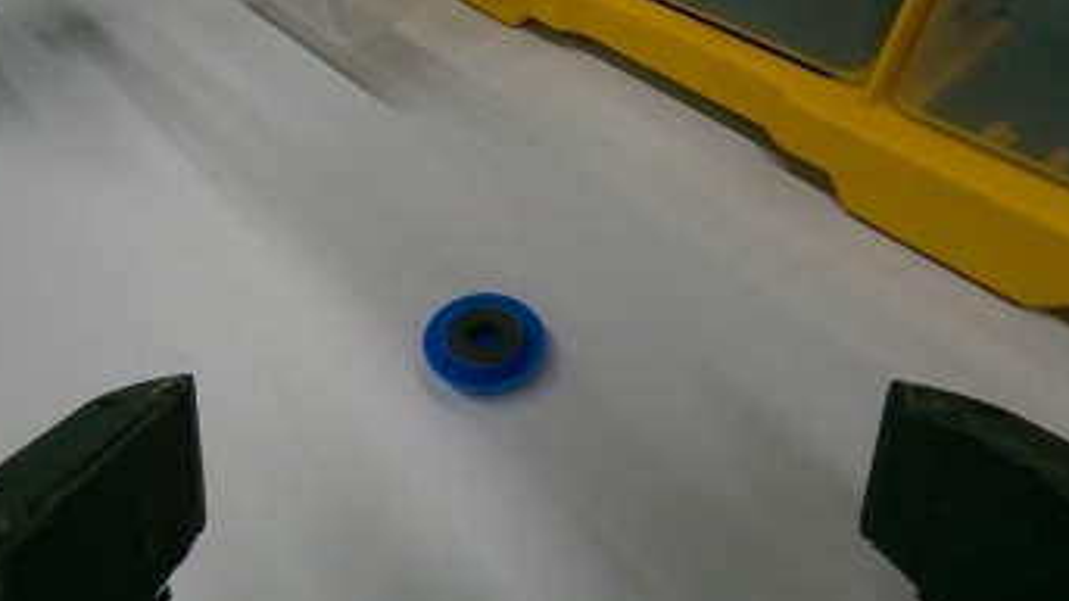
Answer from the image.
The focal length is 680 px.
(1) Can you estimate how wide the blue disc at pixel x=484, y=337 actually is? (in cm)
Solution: 2.8
